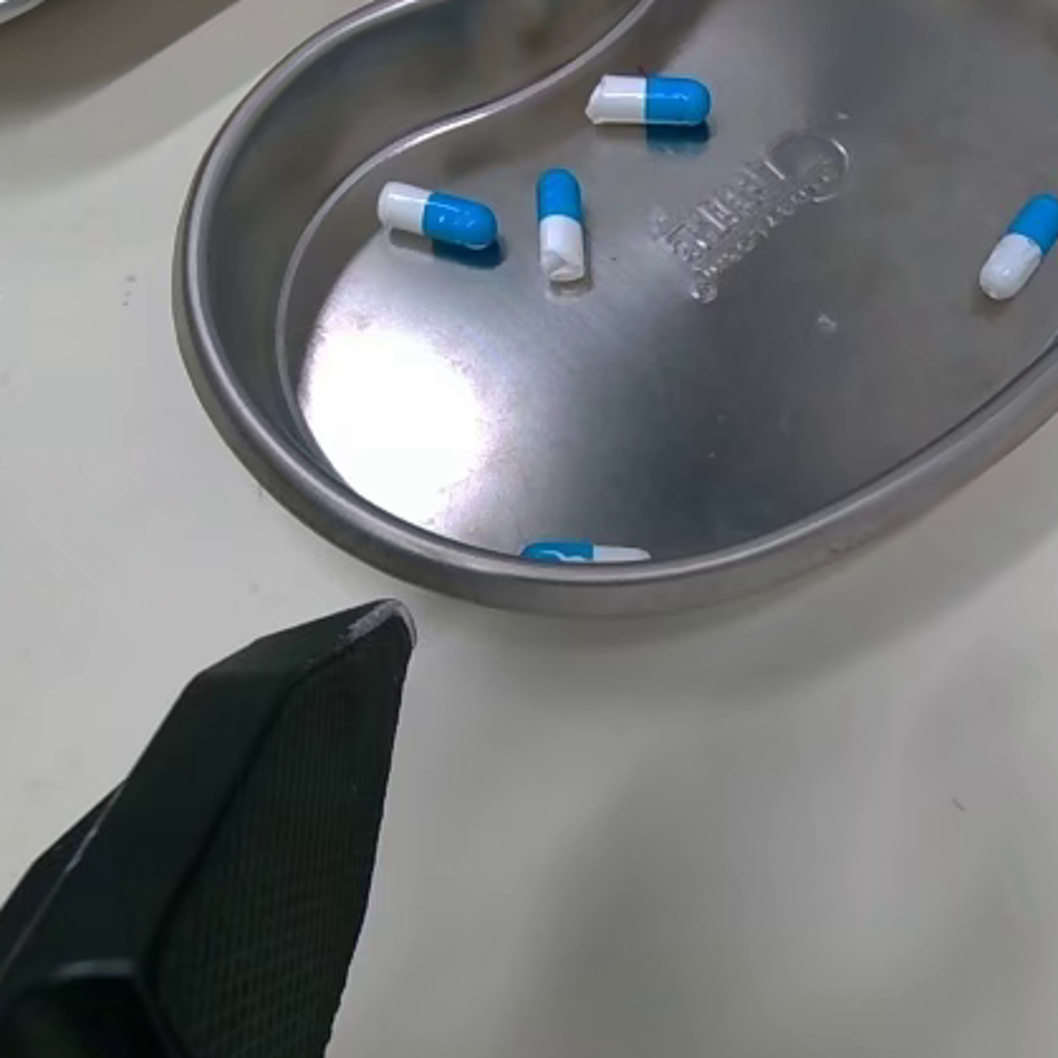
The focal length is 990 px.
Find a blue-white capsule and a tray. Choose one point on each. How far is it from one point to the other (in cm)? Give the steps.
Blue-white capsule: pixel (622, 99), depth ≈ 16.8 cm
Tray: pixel (736, 410), depth ≈ 15.5 cm
Gap across the image ≈ 5.9 cm
Depth gap = 16.8 − 15.5 = 1.3 cm
Straight-line distance = √(gap across the image² + depth gap²) = √(5.9² + 1.3²) = 6.0 cm
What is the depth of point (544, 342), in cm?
15.8
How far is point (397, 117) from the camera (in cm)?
16.4
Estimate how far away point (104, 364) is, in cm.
16.3
